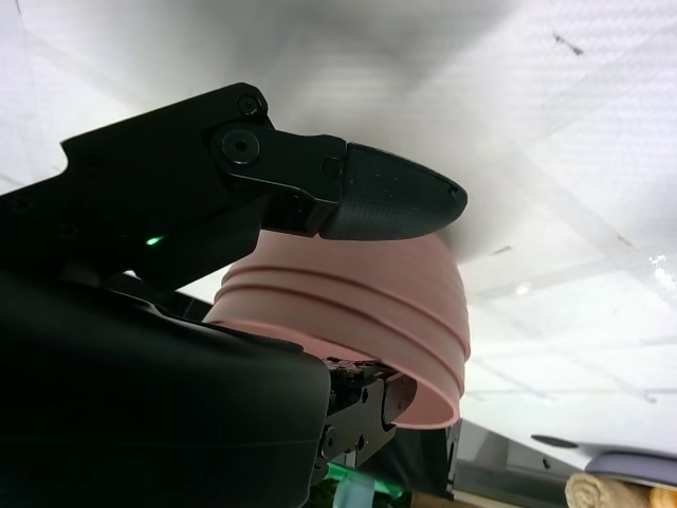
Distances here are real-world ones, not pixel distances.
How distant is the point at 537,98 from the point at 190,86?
0.132 metres

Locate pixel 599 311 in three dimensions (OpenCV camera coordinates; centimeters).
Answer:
(15.3, 3.3, 24.5)

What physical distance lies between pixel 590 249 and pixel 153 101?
21.3 centimetres

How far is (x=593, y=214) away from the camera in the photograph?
0.575 ft

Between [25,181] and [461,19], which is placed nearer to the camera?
[461,19]

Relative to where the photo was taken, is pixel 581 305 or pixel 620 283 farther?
pixel 581 305

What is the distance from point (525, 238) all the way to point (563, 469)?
1.722 meters

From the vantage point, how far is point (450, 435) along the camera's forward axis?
0.997m

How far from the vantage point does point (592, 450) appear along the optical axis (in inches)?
21.08

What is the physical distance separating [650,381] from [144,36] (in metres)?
0.380

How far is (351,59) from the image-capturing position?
0.461 ft

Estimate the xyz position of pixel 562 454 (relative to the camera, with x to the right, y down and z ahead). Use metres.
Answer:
(0.327, 0.293, 0.611)

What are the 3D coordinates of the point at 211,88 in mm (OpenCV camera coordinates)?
(-53, -68, 169)

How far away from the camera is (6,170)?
0.290m

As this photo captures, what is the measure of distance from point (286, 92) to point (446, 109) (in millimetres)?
61

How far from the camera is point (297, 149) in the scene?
0.297ft

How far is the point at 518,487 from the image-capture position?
1632mm

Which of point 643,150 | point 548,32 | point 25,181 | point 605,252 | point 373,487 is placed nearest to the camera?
point 548,32

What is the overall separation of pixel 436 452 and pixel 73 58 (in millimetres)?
1010

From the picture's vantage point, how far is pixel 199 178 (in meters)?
0.082

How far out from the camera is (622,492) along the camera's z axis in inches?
19.39

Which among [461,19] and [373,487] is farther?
[373,487]

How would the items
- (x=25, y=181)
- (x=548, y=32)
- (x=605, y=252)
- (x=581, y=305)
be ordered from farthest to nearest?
(x=25, y=181), (x=581, y=305), (x=605, y=252), (x=548, y=32)
